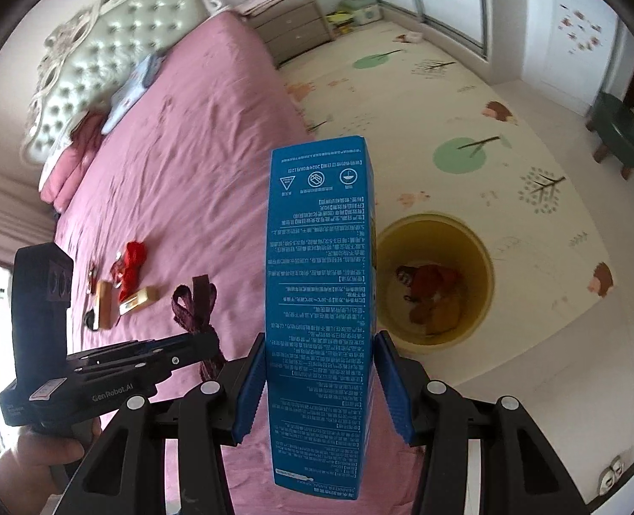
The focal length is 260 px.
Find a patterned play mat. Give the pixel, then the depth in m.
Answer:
(471, 115), 0.785 m

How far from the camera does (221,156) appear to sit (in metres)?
0.433

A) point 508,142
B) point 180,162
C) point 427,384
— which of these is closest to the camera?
point 427,384

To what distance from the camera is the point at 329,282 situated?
0.100 meters

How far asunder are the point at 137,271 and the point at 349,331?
1.702 feet

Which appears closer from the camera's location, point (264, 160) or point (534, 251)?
point (264, 160)

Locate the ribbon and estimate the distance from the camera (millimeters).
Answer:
(196, 301), 183 millimeters

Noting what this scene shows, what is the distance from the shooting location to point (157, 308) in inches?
15.52

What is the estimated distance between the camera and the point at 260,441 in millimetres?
252

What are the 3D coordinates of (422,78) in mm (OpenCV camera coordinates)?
(473, -828, 914)

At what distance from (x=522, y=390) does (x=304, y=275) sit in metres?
0.831

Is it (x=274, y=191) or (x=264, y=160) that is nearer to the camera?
(x=274, y=191)

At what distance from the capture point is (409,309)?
70.6 centimetres

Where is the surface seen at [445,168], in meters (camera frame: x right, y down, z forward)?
(0.441, -0.314, 0.783)

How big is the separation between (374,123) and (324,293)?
1.031 m

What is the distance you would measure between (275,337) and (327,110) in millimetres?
1173

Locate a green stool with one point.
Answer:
(620, 127)

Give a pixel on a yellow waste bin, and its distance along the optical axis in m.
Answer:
(480,246), 0.451 m

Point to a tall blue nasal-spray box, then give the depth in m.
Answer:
[319,284], 0.101 m

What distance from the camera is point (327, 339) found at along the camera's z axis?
97mm

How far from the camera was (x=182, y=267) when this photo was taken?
389mm

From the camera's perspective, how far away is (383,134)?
2.973ft

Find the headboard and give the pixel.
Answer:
(94, 64)
